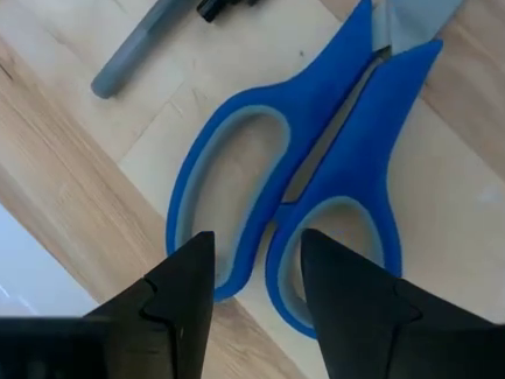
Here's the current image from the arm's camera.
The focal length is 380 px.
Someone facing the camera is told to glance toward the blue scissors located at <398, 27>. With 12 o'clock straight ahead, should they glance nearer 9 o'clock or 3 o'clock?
9 o'clock
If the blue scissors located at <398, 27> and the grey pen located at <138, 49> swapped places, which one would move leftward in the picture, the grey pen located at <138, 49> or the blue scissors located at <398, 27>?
the blue scissors
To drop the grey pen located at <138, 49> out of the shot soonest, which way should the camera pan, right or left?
right
